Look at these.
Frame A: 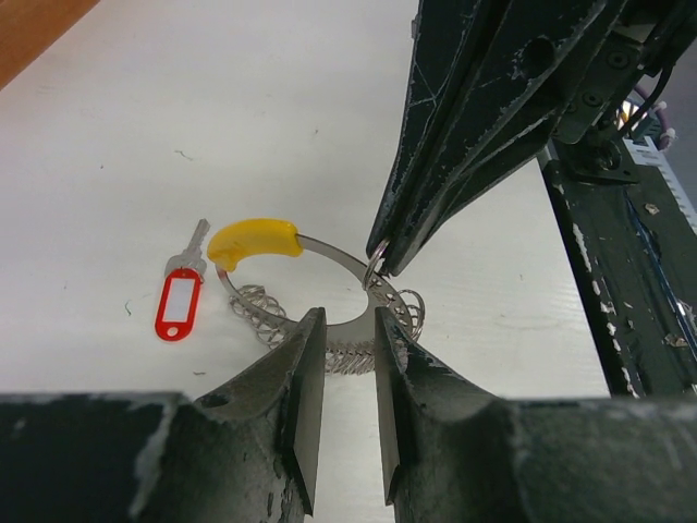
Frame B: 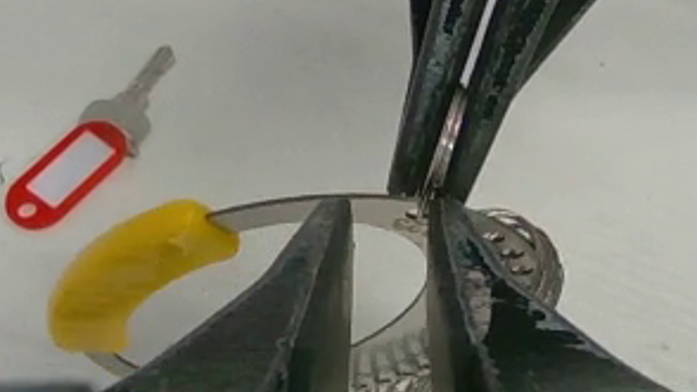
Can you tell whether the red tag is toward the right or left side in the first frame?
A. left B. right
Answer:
A
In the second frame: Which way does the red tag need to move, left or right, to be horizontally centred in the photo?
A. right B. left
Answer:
A
